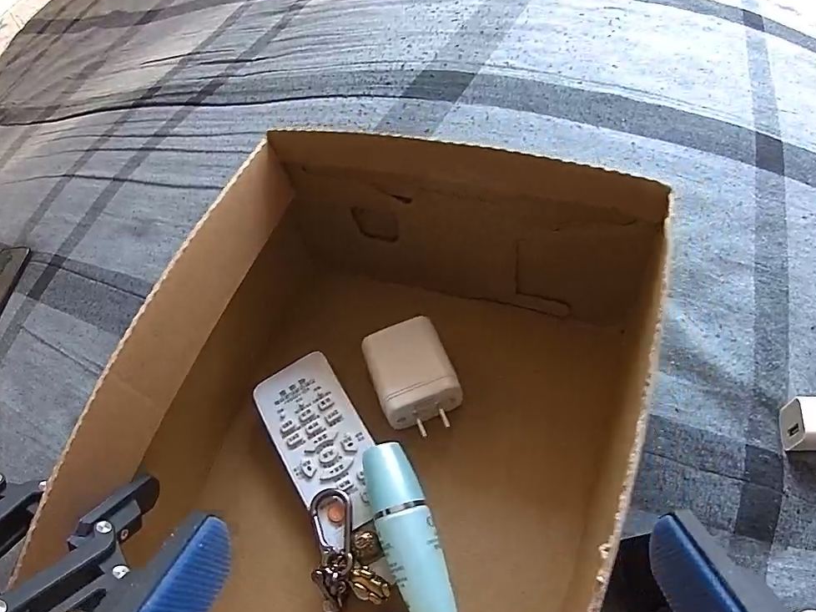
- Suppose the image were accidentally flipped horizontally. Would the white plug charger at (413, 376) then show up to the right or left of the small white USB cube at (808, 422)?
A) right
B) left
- A)
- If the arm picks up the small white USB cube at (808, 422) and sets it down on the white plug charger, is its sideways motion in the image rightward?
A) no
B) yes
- A)
